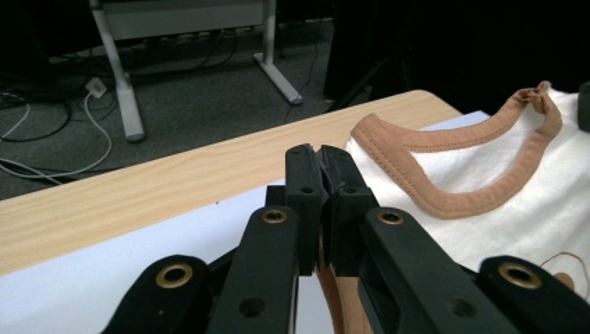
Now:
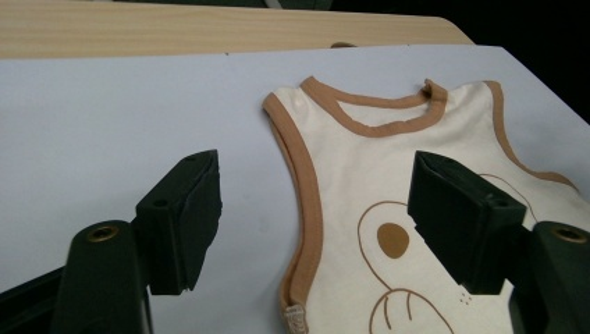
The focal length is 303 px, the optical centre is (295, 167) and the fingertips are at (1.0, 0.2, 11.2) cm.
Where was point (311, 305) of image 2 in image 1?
out of view
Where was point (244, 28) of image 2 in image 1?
[233, 161]
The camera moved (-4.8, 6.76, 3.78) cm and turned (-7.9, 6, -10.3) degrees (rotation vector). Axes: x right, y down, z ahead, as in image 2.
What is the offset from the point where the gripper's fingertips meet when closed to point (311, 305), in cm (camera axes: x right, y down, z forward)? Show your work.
Same point in image 1: out of view, so can't triangulate
Estimated depth ≈ 15.1 cm
Right of the camera = (x − centre x) × depth ÷ focal length = (311 − 295) × 15.1 ÷ 303 = 0.8 cm
Down from the camera = (y − centre y) × depth ÷ focal length = (305 − 167) × 15.1 ÷ 303 = 6.9 cm
Offset = (right, down, depth) − fingertips = (0.8, 6.9, 15.1) − (1.0, 0.2, 11.2) = (-0.2, 6.7, 3.9) cm
Between the fingers? no
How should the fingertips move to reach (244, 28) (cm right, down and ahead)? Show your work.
Same point in image 1: (233, 161)
Lens distortion: small
With the camera's turn undone = (233, 161) rotated by (7.9, -6, 10.3) degrees = (204, 104)
Shift in y = 104 − 28 = 76 px
Pixels from centre = 104 − 167 = -63 px
Depth = (focal length × move down − pixels from centre × move ahead) ÷ shift = (303 × 6.76 − (-63) × 3.78) ÷ 76 = (2048.28 − (-238.14)) ÷ 76 = 2286.42 ÷ 76 = 30.1 cm
Right of the camera = (x − centre x) × depth ÷ focal length = (244 − 295) × 30.1 ÷ 303 = -5.1 cm
Down from the camera = (y − centre y) × depth ÷ focal length = (28 − 167) × 30.1 ÷ 303 = -13.8 cm
Offset = (right, down, depth) − fingertips = (-5.1, -13.8, 30.1) − (1.0, 0.2, 11.2) = (-6.1, -14.0, 18.9) cm
Between the fingers? no
